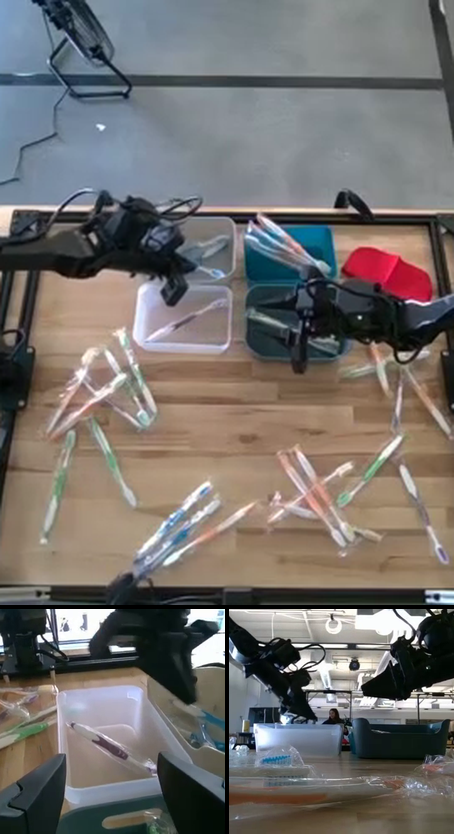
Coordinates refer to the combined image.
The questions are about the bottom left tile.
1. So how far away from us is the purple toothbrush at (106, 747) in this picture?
Its depth is about 29.9 cm.
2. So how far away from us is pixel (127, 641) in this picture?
I'd estimate 22.8 cm.
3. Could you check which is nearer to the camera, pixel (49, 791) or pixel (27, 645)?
I'd say pixel (49, 791).
